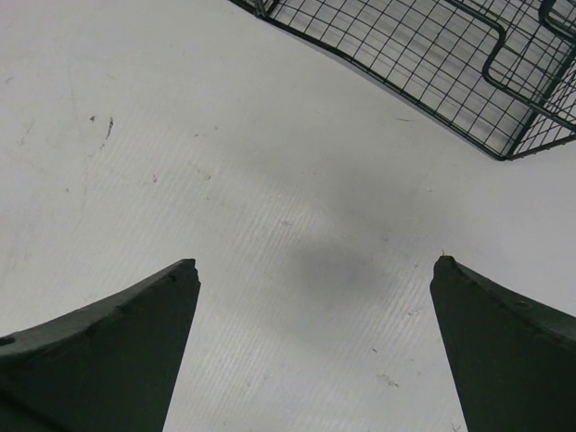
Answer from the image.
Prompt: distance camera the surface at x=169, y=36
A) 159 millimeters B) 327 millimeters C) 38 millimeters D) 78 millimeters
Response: B)

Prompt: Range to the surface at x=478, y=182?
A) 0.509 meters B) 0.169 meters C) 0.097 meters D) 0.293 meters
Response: D)

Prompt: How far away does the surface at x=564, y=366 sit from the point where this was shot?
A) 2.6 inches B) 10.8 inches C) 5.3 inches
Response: A)

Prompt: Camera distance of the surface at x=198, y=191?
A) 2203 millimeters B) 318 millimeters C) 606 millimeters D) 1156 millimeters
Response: B)

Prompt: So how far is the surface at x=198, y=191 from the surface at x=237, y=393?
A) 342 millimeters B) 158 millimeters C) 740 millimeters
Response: B)

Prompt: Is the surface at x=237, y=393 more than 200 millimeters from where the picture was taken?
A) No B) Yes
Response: B)

